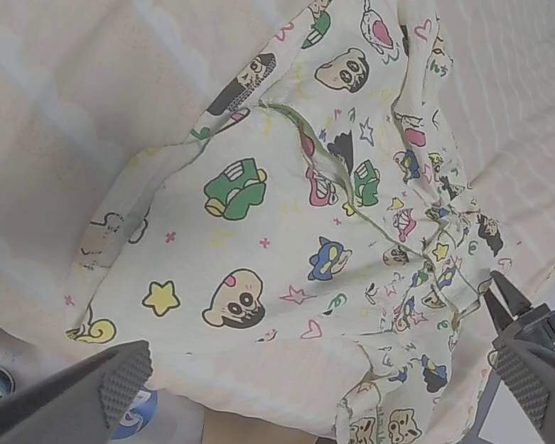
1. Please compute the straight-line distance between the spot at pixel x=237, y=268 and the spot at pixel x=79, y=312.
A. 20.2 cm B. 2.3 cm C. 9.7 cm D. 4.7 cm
C. 9.7 cm
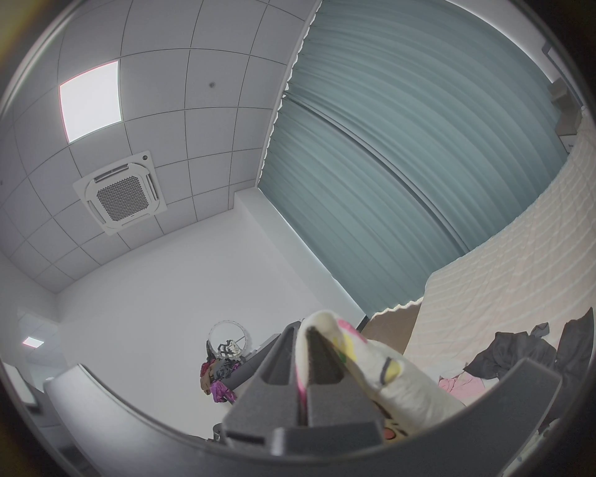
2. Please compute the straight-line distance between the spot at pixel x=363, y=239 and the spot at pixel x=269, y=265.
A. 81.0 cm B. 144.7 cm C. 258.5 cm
B. 144.7 cm
